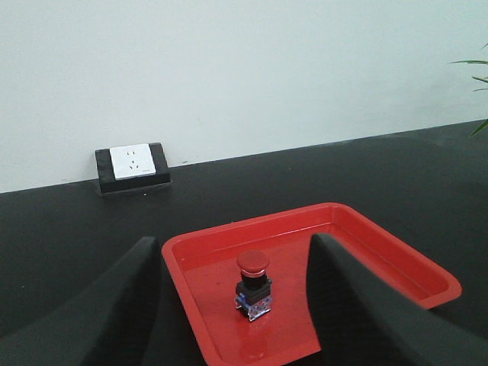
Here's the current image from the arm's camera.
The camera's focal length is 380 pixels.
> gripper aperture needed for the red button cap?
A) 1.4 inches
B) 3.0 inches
A) 1.4 inches
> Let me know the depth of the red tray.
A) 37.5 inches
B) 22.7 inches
B) 22.7 inches
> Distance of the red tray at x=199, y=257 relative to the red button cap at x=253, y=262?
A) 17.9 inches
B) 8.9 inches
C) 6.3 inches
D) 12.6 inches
C) 6.3 inches
